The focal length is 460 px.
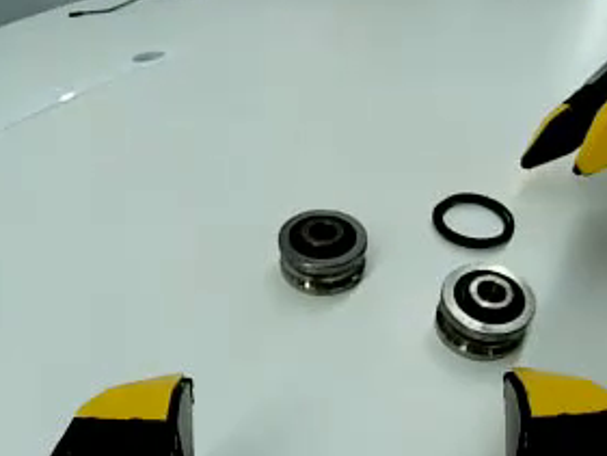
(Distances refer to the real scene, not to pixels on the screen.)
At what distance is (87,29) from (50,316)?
62.0 centimetres

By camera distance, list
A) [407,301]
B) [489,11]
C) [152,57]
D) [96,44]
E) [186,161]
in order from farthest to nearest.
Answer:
1. [489,11]
2. [96,44]
3. [152,57]
4. [186,161]
5. [407,301]

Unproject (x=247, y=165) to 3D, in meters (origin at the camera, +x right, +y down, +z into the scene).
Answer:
(-0.037, -0.041, 0.299)

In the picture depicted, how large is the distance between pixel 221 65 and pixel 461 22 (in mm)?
392

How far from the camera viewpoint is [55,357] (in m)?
0.178

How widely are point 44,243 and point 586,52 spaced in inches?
26.35

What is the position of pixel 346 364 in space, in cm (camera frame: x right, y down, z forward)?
(1.7, 5.6, 18.0)

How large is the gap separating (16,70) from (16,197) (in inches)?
13.40

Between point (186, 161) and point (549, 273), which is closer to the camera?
point (549, 273)

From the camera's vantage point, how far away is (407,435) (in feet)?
0.501

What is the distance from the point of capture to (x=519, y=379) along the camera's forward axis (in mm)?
101

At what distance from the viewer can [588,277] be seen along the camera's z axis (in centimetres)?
20.4

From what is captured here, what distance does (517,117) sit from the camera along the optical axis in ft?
1.153

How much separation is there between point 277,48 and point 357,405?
0.437 meters

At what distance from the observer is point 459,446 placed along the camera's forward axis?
14.7 cm

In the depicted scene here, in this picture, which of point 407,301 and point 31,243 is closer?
point 407,301

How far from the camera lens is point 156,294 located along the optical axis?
0.210 meters

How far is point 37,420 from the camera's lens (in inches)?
6.01

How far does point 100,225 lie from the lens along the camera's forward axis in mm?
250

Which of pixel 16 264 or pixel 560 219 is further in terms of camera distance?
pixel 560 219

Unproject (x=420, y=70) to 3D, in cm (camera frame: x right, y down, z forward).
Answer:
(11.9, -16.1, 43.9)

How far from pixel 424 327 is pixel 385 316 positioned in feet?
0.059

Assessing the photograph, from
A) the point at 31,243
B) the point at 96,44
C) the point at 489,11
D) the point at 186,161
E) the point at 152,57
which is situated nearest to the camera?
the point at 31,243
